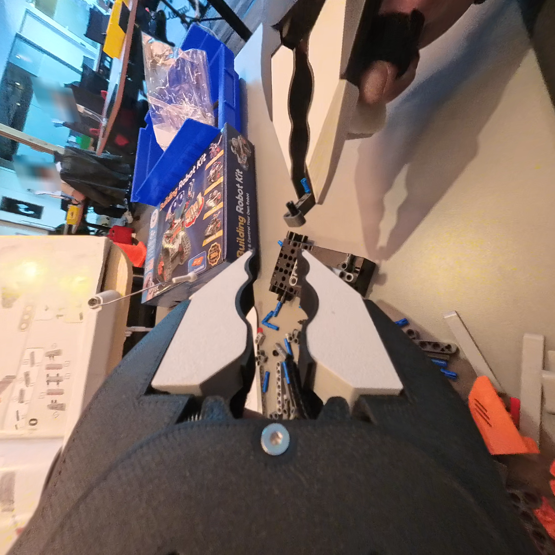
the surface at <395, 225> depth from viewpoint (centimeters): 21.0
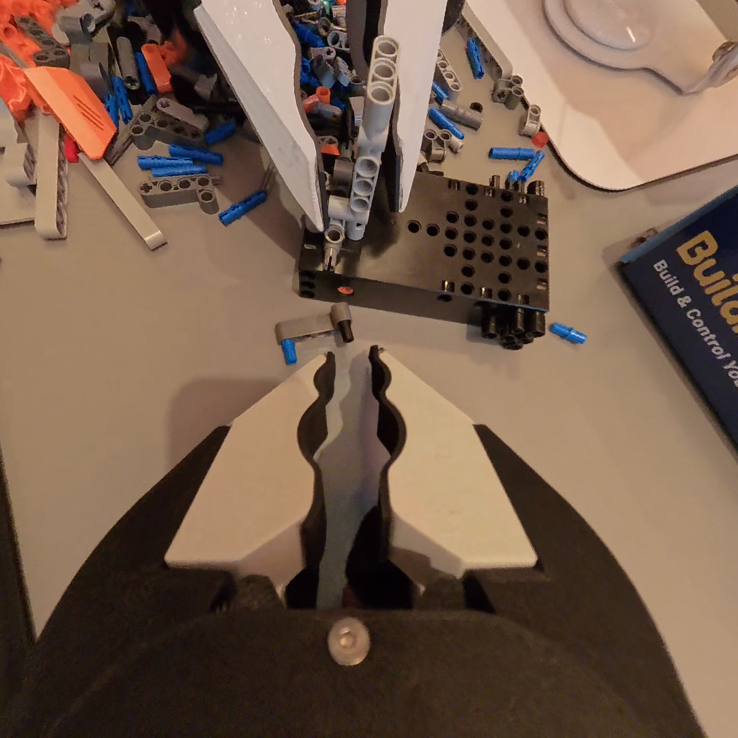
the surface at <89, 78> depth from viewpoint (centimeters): 16.7
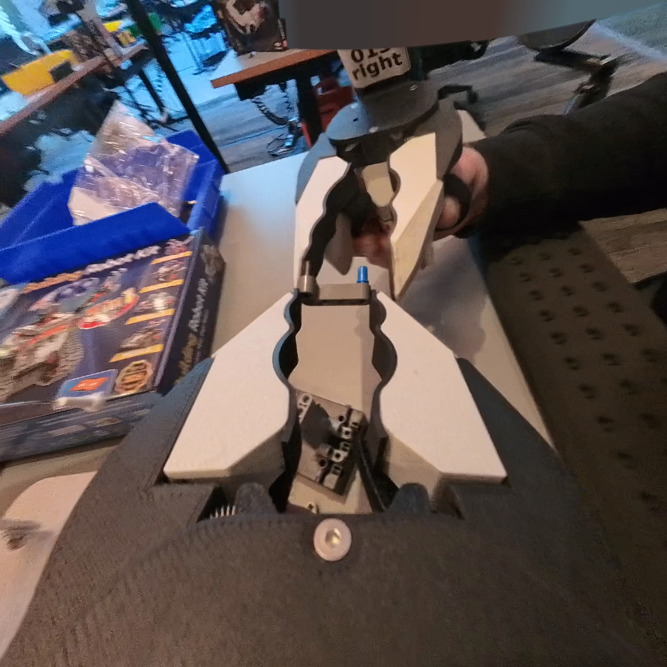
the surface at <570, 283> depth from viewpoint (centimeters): 24.8
